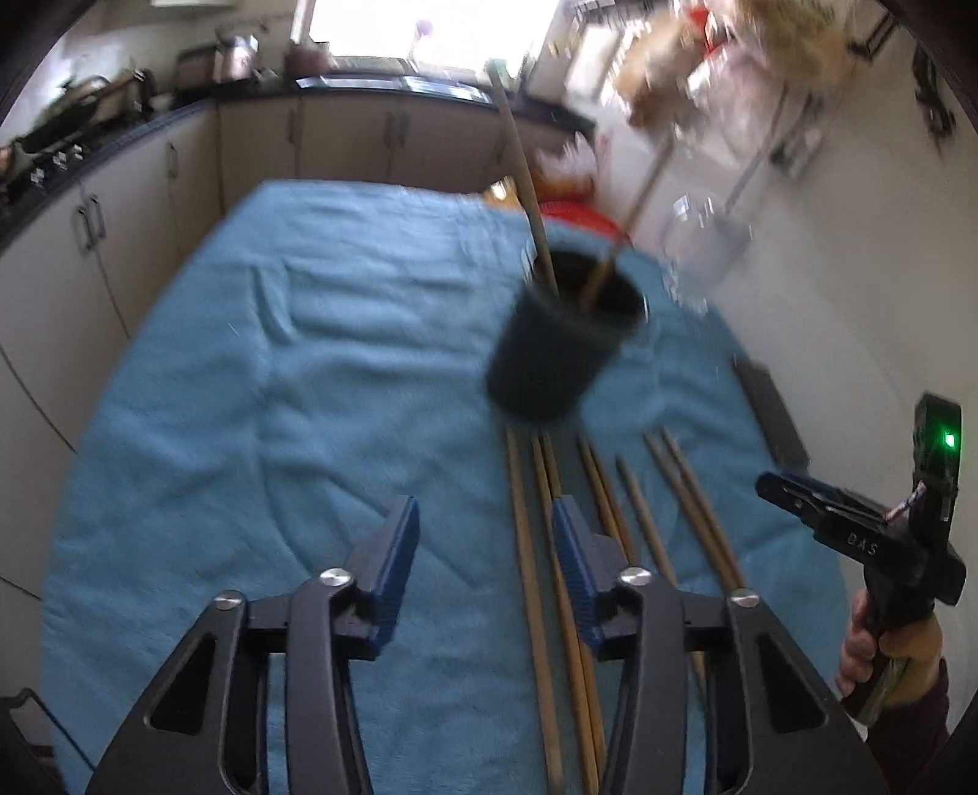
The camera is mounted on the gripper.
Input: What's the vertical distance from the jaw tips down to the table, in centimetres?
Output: To bring its tips level with the table, the hand must descend 7.7 centimeters.
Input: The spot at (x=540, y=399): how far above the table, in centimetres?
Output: The spot at (x=540, y=399) is 2.5 centimeters above the table.
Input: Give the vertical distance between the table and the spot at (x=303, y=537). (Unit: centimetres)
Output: The spot at (x=303, y=537) is 0.0 centimeters above the table.
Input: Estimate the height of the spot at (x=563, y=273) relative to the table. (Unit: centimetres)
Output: Relative to the table, the height of the spot at (x=563, y=273) is 8.5 centimeters.
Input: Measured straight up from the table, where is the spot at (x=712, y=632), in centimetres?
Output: Relative to the table, the height of the spot at (x=712, y=632) is 13.7 centimeters.
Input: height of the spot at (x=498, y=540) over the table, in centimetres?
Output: Measured up from the table, the spot at (x=498, y=540) is at 0.0 centimeters.
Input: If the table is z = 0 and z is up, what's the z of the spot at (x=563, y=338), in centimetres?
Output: Measured up from the table, the spot at (x=563, y=338) is at 7.7 centimeters.
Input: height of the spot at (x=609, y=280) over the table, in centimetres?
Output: Measured up from the table, the spot at (x=609, y=280) is at 9.3 centimeters.
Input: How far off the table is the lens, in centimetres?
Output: The camera is 19.6 centimeters above the table.
